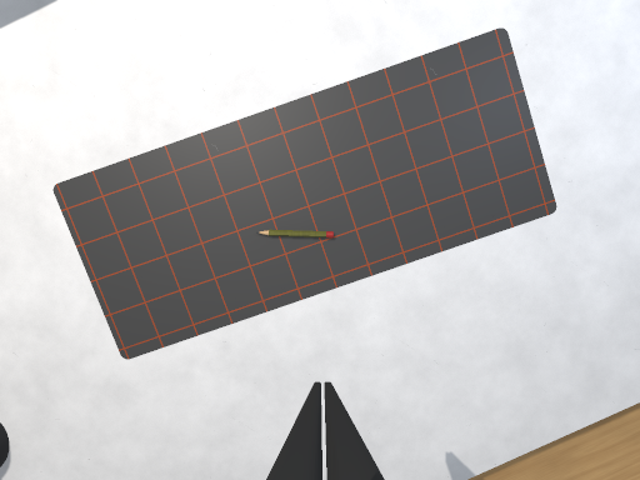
**Say the depth of the pencil at (298, 233). Tell me briefly.**
15.5 inches or so.

**distance camera the spot at (635, 238)
Answer in a sentence.**
That's 16.0 inches.

**Let me know the depth of the spot at (20, 448). Tell me briefly.**
Roughly 16.4 inches from the viewpoint.

**What's the distance to the spot at (169, 133) from the camera position? Tell me briefly.**
Estimated at 15.3 inches.

**What distance is the spot at (126, 295) from the camera at? Tell me briefly.**
Estimated at 15.9 inches.

**What distance separates the spot at (401, 354) from the camera? Tell me briefly.**
About 16.3 inches.

**I need the actual distance from the pencil at (298, 233) to the spot at (126, 295), not the on-screen one. Answer in a sentence.**
It's about 8.6 inches.

**Checking: how far is the spot at (236, 465) from my camera right now? Tell me briefly.**
Approximately 16.7 inches.

